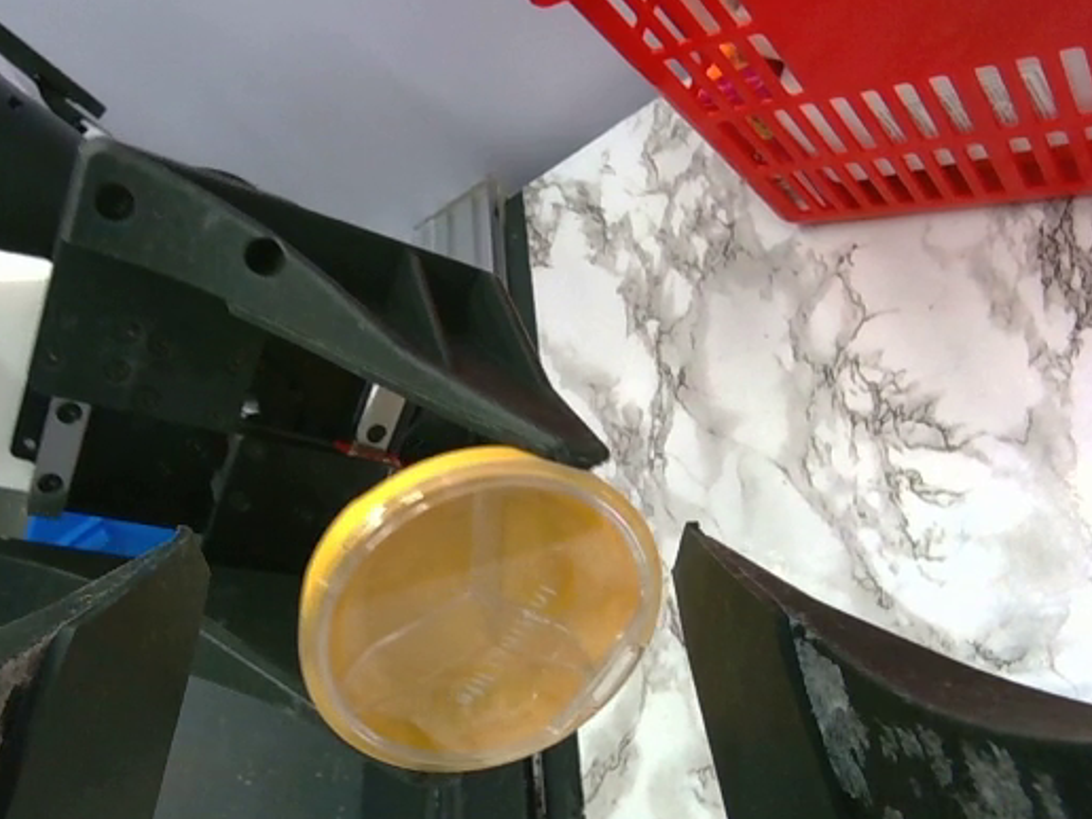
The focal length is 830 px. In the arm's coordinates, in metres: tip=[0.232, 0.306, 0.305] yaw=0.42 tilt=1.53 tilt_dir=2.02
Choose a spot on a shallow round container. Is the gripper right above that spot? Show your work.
Shallow round container: at (479, 610)
Where the gripper would land: (575, 637)
Error right in the picture ≈ -0.014 m
Error up in the picture ≈ 0.004 m
Picture right, in the arm's axes = (cos(yaw), sin(yaw)) = (cos(0.42), sin(0.42)) = (0.913, 0.408)
Picture up, in the arm's axes = (-sin(yaw), cos(yaw)) = (-0.408, 0.913)
Move = error right × picture right + error up × picture up = -0.014 × (0.913, 0.408) + 0.004 × (-0.408, 0.913) = (-0.014, -0.002) m
New position = tip + move = (0.232, 0.306) + (-0.014, -0.002) = (0.218, 0.304) m
Length of the move = √((-0.014)² + (-0.002)²) = 0.014 m
Lined up (within 0.02 m)? 0.014 < 0.02, so yes
